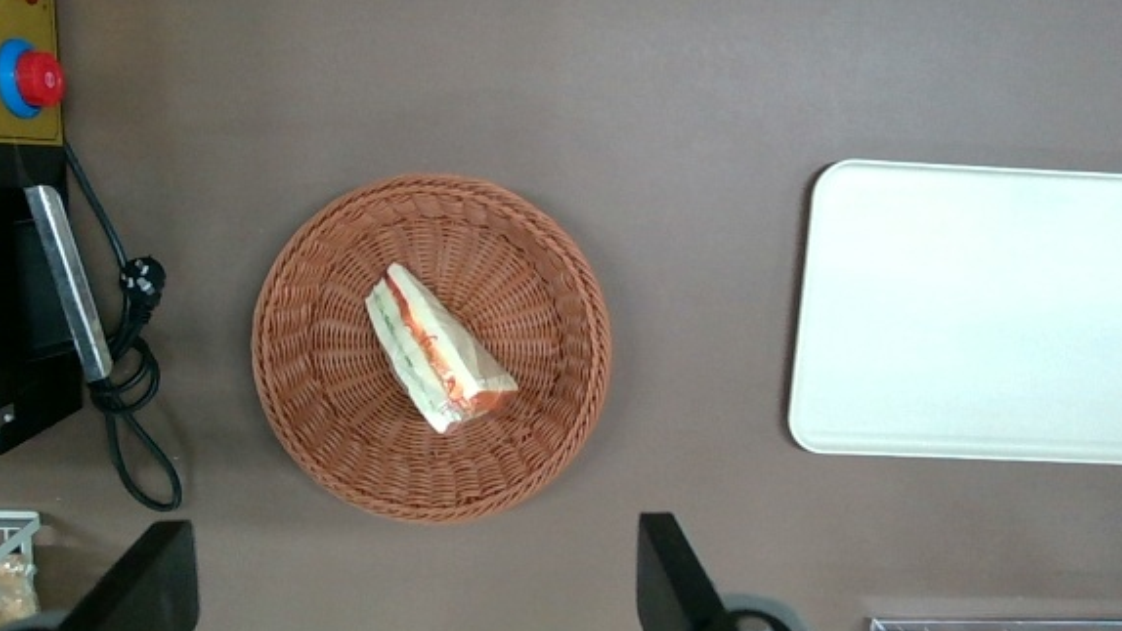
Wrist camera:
<question>Is the sandwich located at (436, 348) more than 3 centimeters wide, edge to edge?</question>
<answer>Yes.</answer>
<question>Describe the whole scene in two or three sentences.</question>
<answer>A wrapped sandwich lies in a round reddish-brown wicker basket on a plain grey-brown surface, with an off-white rectangular tray to the right. On the left are a black appliance with a metal handle, a coiled black power cable and a red button on a yellow box. Dark gripper fingers show at the bottom edge.</answer>
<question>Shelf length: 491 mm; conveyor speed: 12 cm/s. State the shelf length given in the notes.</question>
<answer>The shelf length is given as 491 mm.</answer>
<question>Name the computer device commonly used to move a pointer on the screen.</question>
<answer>A mouse</answer>
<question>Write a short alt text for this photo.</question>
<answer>Wrapped sandwich in a wicker basket</answer>
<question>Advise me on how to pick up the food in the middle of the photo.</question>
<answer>Grip it gently to avoid squashing it.</answer>
